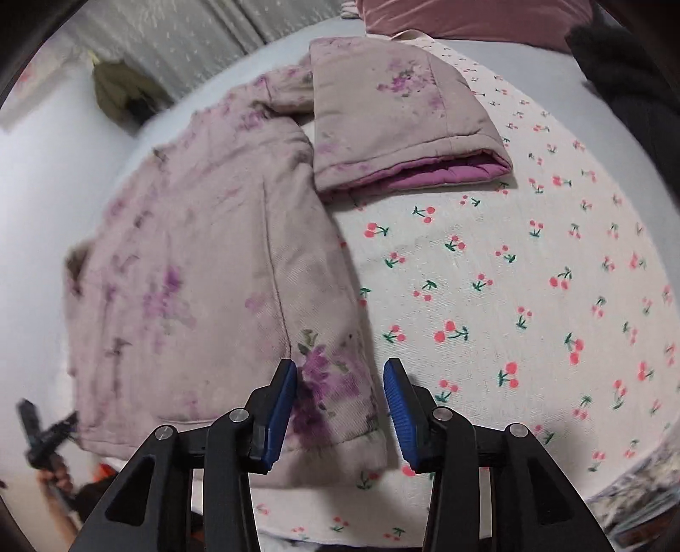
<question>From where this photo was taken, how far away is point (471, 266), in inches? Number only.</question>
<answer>5.1</answer>
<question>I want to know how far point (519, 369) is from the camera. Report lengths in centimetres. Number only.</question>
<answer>10.1</answer>
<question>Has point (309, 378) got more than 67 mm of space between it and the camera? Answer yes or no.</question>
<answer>yes</answer>
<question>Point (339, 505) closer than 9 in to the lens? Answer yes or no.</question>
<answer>yes</answer>
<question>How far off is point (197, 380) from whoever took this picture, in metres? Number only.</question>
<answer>0.142</answer>
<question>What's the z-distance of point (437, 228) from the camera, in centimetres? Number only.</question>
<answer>14.4</answer>
